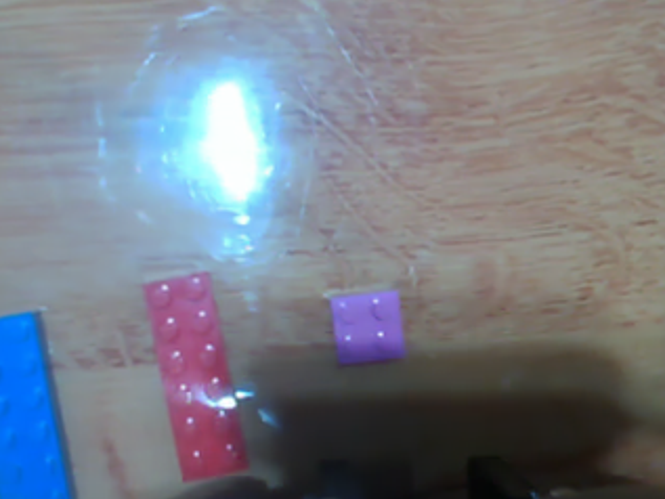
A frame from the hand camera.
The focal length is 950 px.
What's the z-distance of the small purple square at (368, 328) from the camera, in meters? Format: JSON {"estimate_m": 0.227}
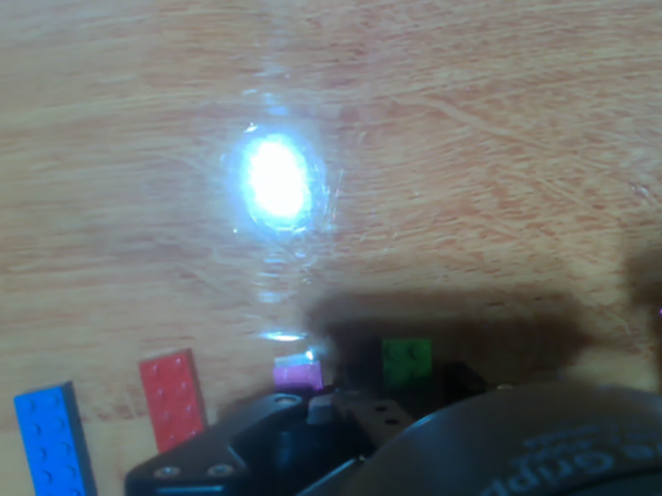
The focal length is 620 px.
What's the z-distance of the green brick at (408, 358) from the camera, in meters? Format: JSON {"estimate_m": 0.212}
